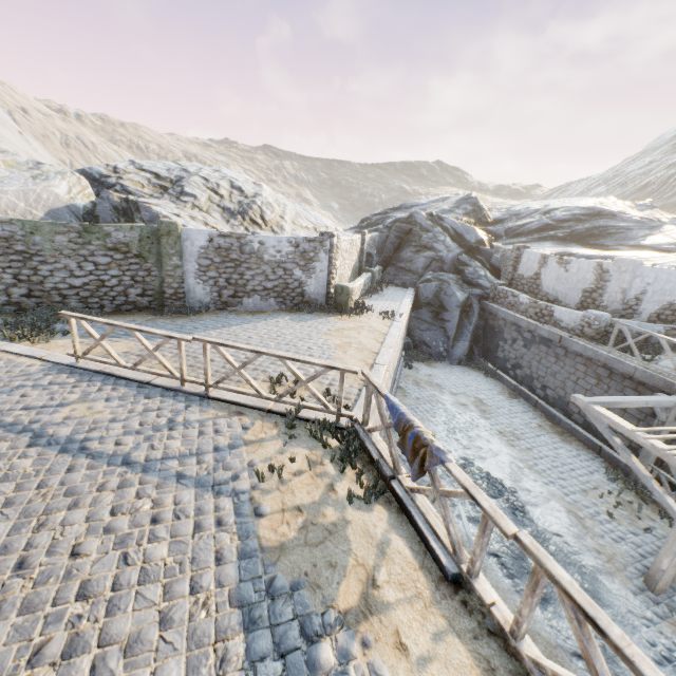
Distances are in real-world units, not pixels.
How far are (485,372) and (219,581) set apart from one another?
17.0 metres

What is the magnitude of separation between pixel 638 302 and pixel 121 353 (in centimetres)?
1791

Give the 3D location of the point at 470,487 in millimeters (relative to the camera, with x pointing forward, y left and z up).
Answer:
(3619, -1419, -1600)

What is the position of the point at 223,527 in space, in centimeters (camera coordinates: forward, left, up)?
(423, 143, -237)

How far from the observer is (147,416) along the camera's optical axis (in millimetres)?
6293

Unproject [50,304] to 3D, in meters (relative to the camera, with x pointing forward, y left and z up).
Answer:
(11.30, 9.63, 1.11)

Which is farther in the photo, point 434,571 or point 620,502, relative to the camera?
point 620,502

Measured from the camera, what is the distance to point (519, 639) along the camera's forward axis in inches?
122

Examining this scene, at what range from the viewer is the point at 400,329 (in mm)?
12820

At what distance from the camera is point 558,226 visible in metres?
25.6

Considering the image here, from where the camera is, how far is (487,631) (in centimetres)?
337

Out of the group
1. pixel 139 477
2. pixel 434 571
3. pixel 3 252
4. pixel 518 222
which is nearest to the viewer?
pixel 434 571

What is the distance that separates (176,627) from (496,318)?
730 inches

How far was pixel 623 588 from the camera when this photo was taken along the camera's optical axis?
732 centimetres

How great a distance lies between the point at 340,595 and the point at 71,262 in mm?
12713

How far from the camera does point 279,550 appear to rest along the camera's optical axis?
13.1 feet

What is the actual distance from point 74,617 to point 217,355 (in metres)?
6.39

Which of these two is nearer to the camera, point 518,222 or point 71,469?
point 71,469

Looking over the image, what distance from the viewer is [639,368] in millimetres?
10938

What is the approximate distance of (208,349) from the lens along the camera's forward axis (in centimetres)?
693

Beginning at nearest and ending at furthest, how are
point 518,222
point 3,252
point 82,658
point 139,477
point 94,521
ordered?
point 82,658 → point 94,521 → point 139,477 → point 3,252 → point 518,222

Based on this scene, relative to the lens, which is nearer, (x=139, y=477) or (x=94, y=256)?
(x=139, y=477)

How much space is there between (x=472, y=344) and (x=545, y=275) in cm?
499
